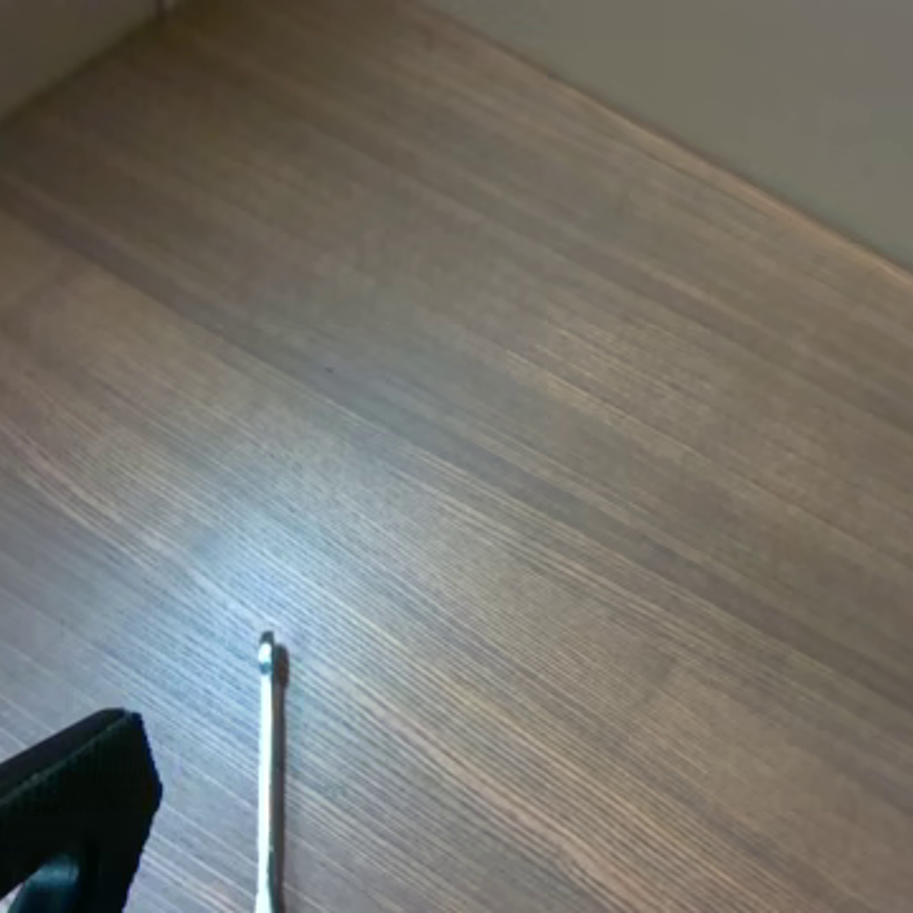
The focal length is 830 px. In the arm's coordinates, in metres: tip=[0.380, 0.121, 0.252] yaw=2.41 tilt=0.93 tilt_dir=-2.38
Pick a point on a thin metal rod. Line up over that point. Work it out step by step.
Thin metal rod: pixel (275, 658)
Going straight down, the gripper lands at: (477, 836)
Gap right in the image ≈ -0.090 m
Gap up in the image ≈ 0.069 m
Image right, in the arm's axes = (cos(yaw), sin(yaw)) = (cos(2.41), sin(2.41)) = (-0.744, 0.668)
Image up, in the arm's axes = (-sin(yaw), cos(yaw)) = (-0.668, -0.744)
Move = gap right × image right + gap up × image up = -0.090 × (-0.744, 0.668) + 0.069 × (-0.668, -0.744) = (0.021, -0.111) m
New position = tip + move = (0.380, 0.121) + (0.021, -0.111) = (0.401, 0.010) m
Length of the move = √(0.021² + (-0.111)²) = 0.113 m
Already lined up (within 0.02 m)? 0.113 ≥ 0.02, so no
